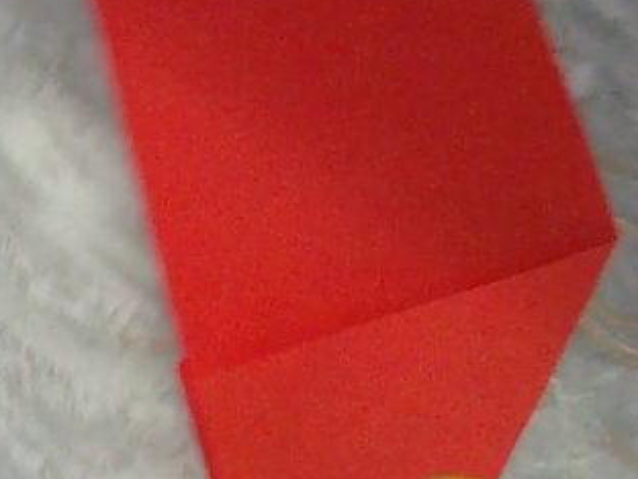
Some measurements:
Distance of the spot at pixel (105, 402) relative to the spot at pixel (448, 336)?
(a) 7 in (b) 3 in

b

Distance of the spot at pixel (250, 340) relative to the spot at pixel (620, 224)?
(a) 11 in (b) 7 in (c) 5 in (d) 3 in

d

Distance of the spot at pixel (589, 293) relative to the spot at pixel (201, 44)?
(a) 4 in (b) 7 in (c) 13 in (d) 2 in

a

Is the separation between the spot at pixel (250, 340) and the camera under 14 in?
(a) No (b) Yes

b

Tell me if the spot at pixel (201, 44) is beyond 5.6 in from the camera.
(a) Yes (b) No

a

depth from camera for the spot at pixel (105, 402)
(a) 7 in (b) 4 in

a

